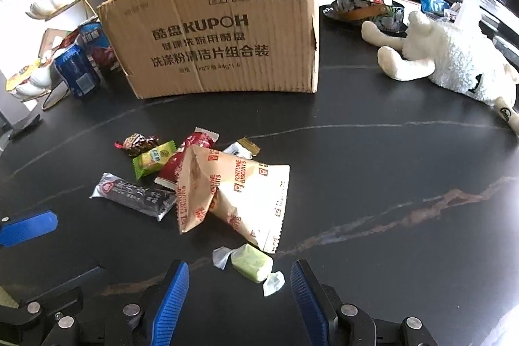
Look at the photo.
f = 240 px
Width-wise, the pale green snack seen at (252, 262) comes in at 1.9 cm.
End to end, the pale green snack seen at (252, 262) spans about 2.8 cm.
Of the pale green snack seen at (252, 262) and the cardboard box seen at (235, 25), the more distant from the viewpoint is the cardboard box.
distance from the cardboard box seen at (235, 25) to the pale green snack seen at (252, 262) is roughly 20.7 cm
